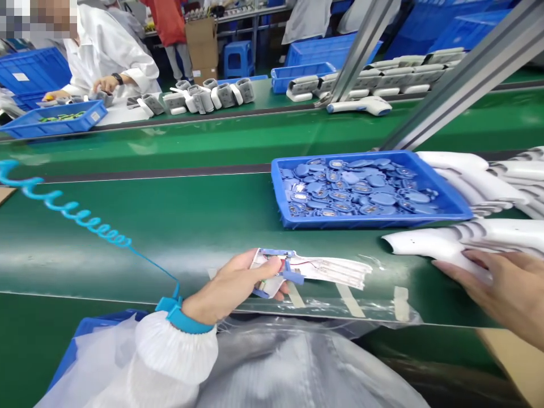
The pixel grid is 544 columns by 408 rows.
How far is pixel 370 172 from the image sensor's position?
39.8cm

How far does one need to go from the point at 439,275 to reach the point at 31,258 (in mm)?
753

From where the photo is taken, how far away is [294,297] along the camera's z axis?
0.296 meters

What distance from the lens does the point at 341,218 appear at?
1.049ft

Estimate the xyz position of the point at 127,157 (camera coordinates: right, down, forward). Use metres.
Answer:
(-1.199, -0.531, 1.200)

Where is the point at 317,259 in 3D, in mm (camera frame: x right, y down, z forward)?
(56, 101, 278)

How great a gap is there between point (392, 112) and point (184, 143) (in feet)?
3.595

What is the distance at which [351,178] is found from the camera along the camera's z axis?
382 mm

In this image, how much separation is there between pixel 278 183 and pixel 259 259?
0.580ft

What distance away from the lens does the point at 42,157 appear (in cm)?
90.3

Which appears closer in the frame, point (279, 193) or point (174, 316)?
point (174, 316)

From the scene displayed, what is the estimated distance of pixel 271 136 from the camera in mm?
852

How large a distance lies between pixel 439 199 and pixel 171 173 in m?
0.542

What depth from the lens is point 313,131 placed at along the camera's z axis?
771 millimetres

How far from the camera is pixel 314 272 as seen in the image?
0.273 m

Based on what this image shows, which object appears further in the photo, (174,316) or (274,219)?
(274,219)

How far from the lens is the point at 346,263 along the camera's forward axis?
281 mm

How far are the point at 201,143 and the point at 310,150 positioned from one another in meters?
0.725

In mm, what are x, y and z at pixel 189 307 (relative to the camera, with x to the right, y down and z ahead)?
(-96, 166, 195)

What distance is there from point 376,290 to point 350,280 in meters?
0.080
